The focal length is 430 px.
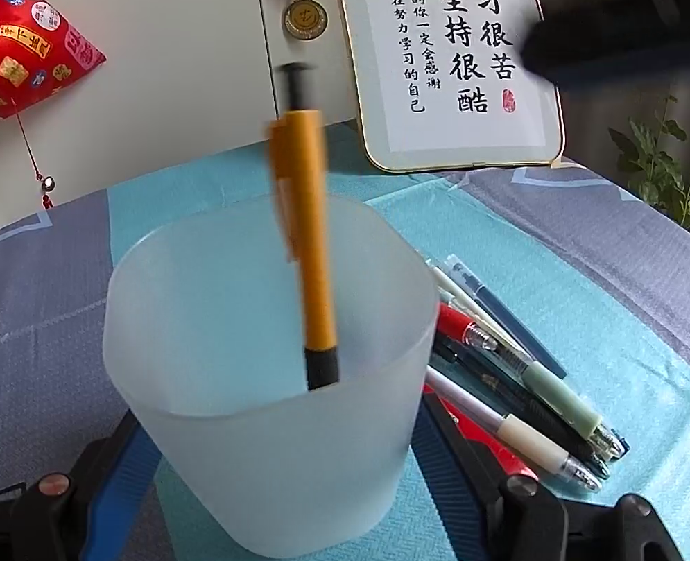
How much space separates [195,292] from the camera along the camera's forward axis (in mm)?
109

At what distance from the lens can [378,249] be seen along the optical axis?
0.110 meters

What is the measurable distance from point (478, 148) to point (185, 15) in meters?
0.418

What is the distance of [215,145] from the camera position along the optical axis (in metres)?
0.581

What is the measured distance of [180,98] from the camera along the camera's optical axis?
519 millimetres

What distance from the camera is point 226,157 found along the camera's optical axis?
389 mm

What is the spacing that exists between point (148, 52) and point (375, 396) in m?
0.571

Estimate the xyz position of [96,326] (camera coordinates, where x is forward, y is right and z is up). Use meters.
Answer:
(0.209, -0.139, -0.026)

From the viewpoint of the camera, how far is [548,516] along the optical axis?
6.5 centimetres

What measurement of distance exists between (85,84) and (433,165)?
17.93 inches

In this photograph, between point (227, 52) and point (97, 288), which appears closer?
point (97, 288)

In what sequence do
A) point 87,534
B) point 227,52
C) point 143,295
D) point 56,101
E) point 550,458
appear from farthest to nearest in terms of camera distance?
point 227,52
point 56,101
point 550,458
point 143,295
point 87,534

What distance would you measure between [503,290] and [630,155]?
453 mm

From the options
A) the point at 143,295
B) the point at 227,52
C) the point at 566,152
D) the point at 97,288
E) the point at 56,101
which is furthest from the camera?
the point at 566,152

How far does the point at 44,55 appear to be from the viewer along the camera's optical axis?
0.331 metres

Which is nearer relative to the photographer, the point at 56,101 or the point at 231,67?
the point at 56,101

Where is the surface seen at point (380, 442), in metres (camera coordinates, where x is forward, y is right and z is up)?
(0.086, 0.008, -0.034)

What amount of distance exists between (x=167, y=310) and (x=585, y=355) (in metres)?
0.186

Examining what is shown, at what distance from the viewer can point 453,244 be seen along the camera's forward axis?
25.7cm

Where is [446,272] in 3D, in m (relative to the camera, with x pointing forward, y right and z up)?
(0.231, 0.056, 0.004)

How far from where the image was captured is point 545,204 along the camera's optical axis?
29.4 cm

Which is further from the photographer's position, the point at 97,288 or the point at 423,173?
the point at 423,173

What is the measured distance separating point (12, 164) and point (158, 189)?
0.323 meters
